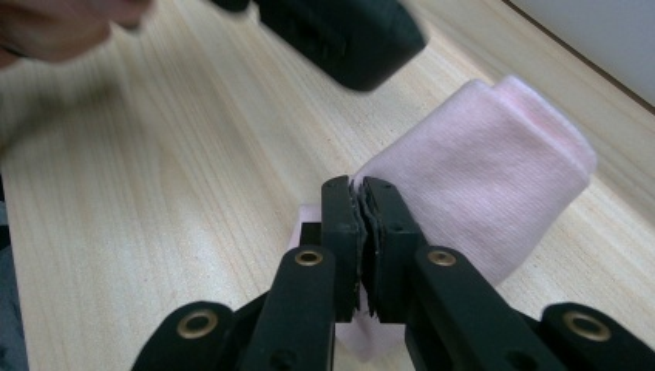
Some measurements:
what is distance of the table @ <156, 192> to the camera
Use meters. 0.141 m
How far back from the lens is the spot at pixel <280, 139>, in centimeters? 14.9 cm
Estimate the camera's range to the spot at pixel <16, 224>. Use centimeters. 13.8 cm
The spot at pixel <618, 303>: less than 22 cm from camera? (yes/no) Yes
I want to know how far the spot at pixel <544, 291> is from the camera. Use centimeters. 11.5 cm
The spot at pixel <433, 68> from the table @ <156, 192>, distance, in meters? 0.139 m
